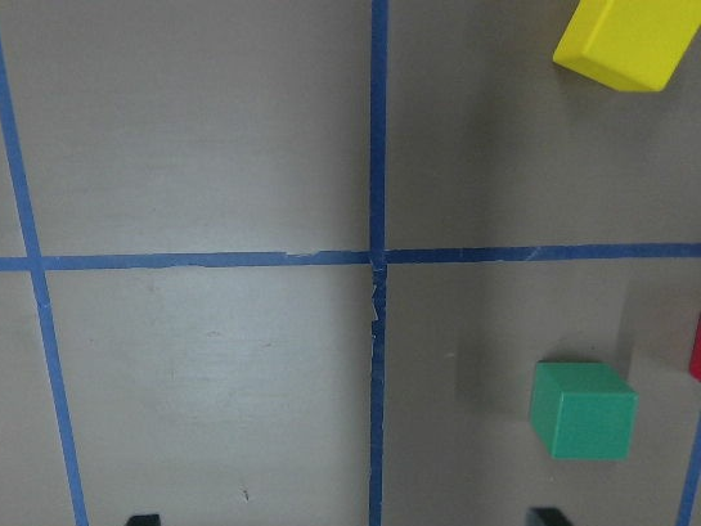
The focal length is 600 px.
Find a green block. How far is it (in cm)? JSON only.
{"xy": [582, 414], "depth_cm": 38.4}
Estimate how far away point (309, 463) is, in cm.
46.5
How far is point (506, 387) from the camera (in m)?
0.43
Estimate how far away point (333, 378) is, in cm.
44.0
